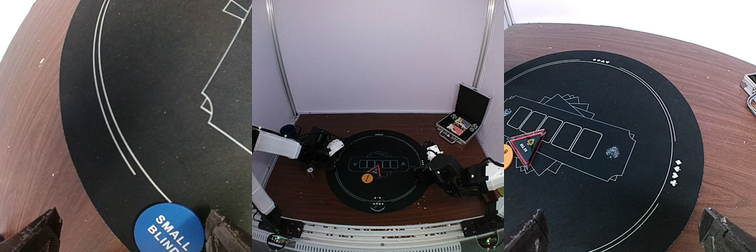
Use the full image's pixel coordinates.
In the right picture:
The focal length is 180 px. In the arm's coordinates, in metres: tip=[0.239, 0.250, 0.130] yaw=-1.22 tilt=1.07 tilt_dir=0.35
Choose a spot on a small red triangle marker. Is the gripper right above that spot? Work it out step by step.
Small red triangle marker: at (526, 145)
Spot straight below the gripper: (626, 236)
Error right in the image ≈ -0.151 m
Error up in the image ≈ 0.120 m
Image right, in the arm's axes = (cos(yaw), sin(yaw)) = (cos(-1.22), sin(-1.22)) = (0.344, -0.939)
Image up, in the arm's axes = (-sin(yaw), cos(yaw)) = (0.939, 0.344)
Move = error right * image right + error up * image up = -0.151 * (0.344, -0.939) + 0.120 * (0.939, 0.344) = (0.061, 0.183) m
New position = tip + move = (0.239, 0.250) + (0.061, 0.183) = (0.300, 0.433) m
Length of the move = sqrt(0.061^2 + 0.183^2) = 0.193 m
Lined up (within 0.02 m)? 0.193 >= 0.02, so no
